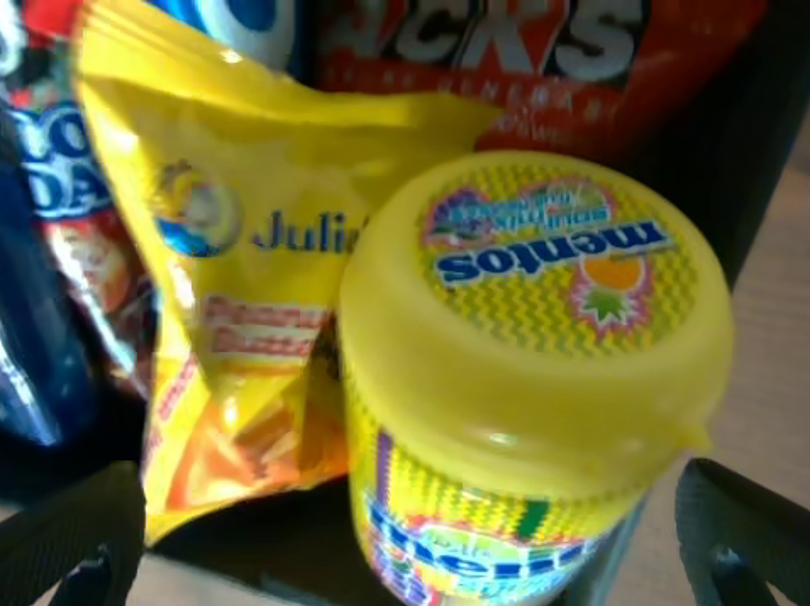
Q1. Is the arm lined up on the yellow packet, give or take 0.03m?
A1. no

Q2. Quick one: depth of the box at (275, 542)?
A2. 0.148m

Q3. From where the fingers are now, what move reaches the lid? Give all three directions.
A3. right: 0.017m; up: 0.041m; back: 0.011m

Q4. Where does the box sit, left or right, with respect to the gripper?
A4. left

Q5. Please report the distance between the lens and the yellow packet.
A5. 0.080m

